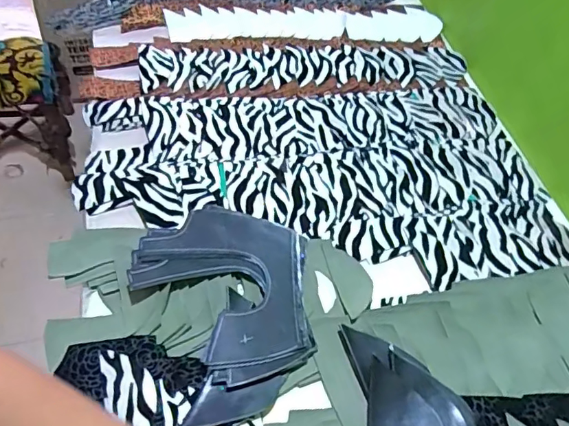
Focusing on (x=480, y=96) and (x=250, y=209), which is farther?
(x=480, y=96)

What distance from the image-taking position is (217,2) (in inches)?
35.90

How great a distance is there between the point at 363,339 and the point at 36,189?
1.391 meters

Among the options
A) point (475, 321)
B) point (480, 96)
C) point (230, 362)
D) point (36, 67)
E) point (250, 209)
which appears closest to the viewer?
point (230, 362)

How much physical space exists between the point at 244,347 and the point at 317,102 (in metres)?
0.414

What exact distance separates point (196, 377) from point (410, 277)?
0.867 feet

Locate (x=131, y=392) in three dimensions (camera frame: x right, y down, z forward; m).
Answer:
(-0.146, 0.172, 0.475)

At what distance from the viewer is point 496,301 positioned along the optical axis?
21.85 inches

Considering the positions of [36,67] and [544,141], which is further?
[36,67]

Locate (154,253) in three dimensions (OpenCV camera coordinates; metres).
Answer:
(-0.143, 0.044, 0.545)

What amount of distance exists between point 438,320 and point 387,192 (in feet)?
0.623

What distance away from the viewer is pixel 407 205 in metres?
0.642

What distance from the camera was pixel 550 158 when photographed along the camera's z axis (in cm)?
75.5

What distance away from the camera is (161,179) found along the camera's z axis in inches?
24.96

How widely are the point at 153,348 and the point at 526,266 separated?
440 mm

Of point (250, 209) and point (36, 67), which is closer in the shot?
point (250, 209)

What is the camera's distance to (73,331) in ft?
1.685

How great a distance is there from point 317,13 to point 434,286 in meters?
0.587

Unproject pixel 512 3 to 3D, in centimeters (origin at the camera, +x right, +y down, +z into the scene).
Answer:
(34.6, -31.8, 75.2)

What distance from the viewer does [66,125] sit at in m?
1.474

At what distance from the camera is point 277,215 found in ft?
2.028

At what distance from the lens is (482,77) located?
820 mm

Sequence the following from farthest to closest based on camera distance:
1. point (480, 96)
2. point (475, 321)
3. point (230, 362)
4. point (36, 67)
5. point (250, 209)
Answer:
point (36, 67) > point (480, 96) > point (250, 209) > point (475, 321) > point (230, 362)
